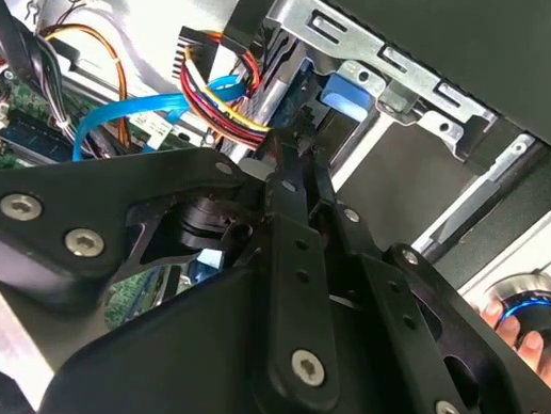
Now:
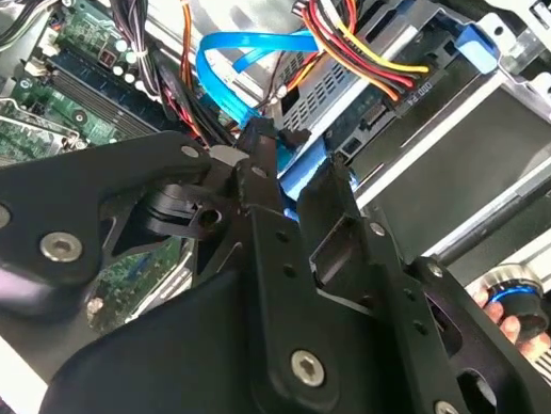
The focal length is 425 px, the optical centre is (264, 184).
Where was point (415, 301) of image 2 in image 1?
on the gripper
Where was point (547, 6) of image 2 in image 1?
[396, 50]
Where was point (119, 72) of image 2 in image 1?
hidden
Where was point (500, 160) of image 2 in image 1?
[434, 193]
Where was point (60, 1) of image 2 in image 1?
[2, 76]
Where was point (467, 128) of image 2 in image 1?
[411, 154]
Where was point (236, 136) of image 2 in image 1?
hidden
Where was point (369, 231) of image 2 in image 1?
on the gripper
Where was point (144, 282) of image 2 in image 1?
hidden
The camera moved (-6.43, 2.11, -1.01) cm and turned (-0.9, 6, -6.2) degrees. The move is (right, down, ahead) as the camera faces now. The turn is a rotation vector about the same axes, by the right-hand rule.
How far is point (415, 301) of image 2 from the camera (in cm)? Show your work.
Match in image 1: it moves with the camera, so can't triangulate
Depth by eye: about 9.0 cm
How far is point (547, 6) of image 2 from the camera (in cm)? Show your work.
Match in image 1: (396, 50)
Lens distortion: small
Corrected for the turn = (396, 50) rotated by (0.9, -6, 6.2) degrees = (363, 59)
Disparity in x = 363 - 547 = -184 px
Pixels from centre = 363 - 264 = 99 px
Depth = (focal length * move right - pixels from centre * move ahead) / disparity = (425 * (-6.43) - 99 * (-1.01)) / (-184) = (-2732.75 - (-99.99)) / (-184) = -2632.76 / (-184) = 14.3 cm
